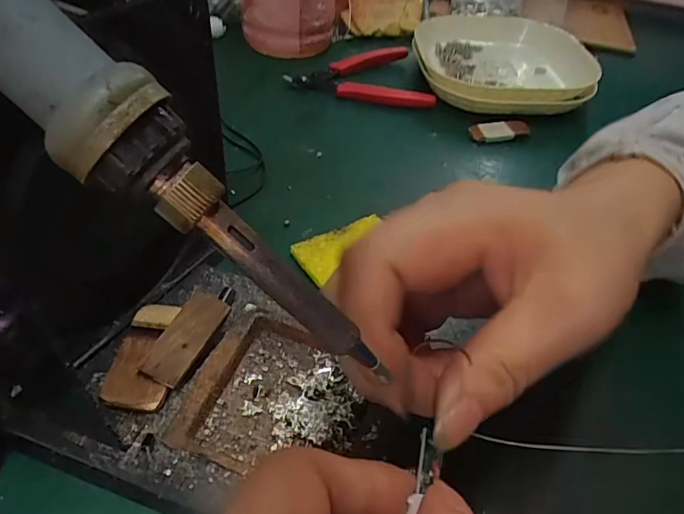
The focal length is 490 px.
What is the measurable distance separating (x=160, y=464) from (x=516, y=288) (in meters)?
0.134

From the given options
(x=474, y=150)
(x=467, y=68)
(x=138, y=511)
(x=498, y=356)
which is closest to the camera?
(x=498, y=356)

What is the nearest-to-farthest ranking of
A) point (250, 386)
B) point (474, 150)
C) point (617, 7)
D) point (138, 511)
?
point (138, 511)
point (250, 386)
point (474, 150)
point (617, 7)

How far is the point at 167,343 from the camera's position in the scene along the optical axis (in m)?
0.197

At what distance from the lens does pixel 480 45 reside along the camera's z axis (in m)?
0.448

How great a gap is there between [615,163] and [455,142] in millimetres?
149

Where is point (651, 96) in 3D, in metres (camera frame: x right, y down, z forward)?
(0.349, -0.181, 0.559)

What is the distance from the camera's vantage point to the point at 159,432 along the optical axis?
0.182 meters

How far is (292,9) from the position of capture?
0.401 meters

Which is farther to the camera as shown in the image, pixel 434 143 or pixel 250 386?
pixel 434 143

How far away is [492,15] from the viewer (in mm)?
485

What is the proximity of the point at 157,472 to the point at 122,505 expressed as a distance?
1.9 cm

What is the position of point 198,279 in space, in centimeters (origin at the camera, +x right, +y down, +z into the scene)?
(-6.8, 1.1, 23.5)

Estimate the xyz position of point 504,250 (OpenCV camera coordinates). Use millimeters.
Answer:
(47, -2, 143)

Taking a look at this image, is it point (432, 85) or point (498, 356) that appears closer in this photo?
point (498, 356)

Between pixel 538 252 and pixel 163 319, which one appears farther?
pixel 163 319

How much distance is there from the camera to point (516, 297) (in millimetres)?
149

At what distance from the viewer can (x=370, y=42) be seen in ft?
1.504

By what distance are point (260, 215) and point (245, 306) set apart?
0.083 meters

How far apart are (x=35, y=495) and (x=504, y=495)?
17.1 cm

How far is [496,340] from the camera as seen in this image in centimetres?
14.5

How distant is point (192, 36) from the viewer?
0.601 feet

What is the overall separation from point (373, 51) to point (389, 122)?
3.69 inches
